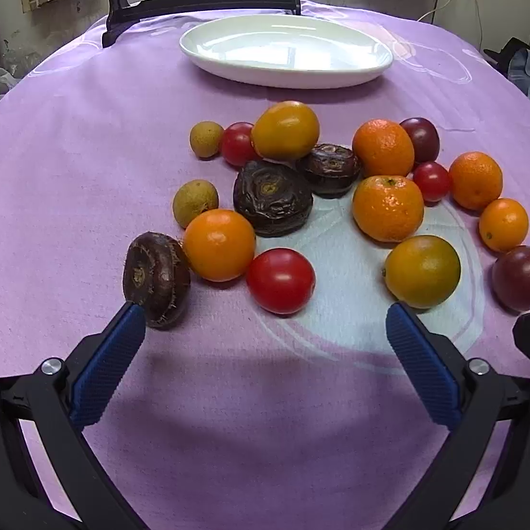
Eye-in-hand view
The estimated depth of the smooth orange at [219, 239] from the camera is 13 cm.
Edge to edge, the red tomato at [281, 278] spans 3 cm.
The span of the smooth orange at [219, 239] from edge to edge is 3 cm.
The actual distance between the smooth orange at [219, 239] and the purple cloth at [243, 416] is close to 8 cm.
